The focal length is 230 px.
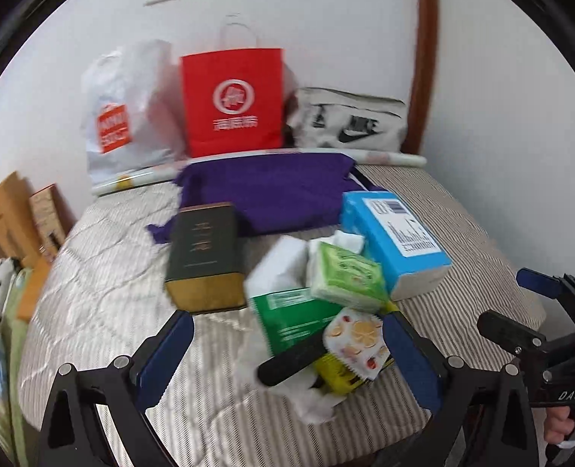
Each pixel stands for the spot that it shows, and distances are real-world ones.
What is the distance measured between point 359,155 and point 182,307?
0.505 meters

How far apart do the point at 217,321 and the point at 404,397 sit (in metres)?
0.211

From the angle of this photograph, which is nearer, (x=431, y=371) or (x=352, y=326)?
(x=431, y=371)

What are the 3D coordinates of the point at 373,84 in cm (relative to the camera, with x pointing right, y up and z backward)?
(27.4, 48.6, -60.1)

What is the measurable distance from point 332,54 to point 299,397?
0.760 m

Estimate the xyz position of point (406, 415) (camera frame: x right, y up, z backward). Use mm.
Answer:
(115, -171, -148)

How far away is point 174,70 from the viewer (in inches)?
15.68

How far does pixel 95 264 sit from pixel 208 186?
256mm

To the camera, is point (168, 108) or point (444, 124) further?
point (444, 124)

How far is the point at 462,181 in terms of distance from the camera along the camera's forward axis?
560 mm

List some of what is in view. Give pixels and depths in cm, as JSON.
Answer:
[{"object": "light green tissue pack", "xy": [347, 276], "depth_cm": 19.7}, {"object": "purple cloth", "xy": [265, 192], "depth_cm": 41.6}, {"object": "striped mattress", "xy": [462, 227], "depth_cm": 38.6}, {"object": "rolled sheet", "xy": [387, 157], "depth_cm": 55.0}, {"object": "black bar", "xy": [292, 358], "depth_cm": 16.7}, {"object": "red paper bag", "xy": [234, 101], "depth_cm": 45.5}]

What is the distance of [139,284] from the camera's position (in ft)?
0.833

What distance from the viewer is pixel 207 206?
0.278 metres

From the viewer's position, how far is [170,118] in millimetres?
445

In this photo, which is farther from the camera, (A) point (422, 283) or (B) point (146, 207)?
(B) point (146, 207)

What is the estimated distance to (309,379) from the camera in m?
0.170

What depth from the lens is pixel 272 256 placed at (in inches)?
9.24

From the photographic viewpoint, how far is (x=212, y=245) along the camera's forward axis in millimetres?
224
